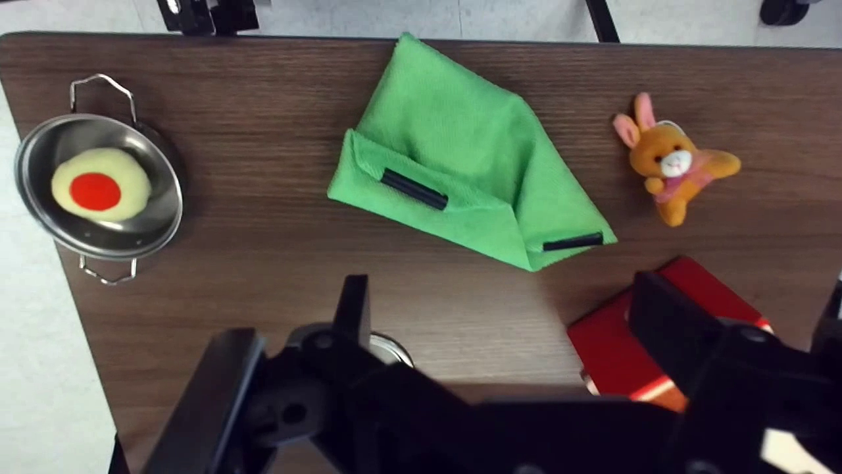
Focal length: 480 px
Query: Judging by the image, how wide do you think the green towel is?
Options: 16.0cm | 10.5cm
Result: 10.5cm
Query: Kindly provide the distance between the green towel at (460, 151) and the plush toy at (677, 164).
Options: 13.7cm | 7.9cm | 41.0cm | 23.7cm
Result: 13.7cm
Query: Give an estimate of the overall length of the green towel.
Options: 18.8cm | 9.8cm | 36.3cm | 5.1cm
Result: 18.8cm
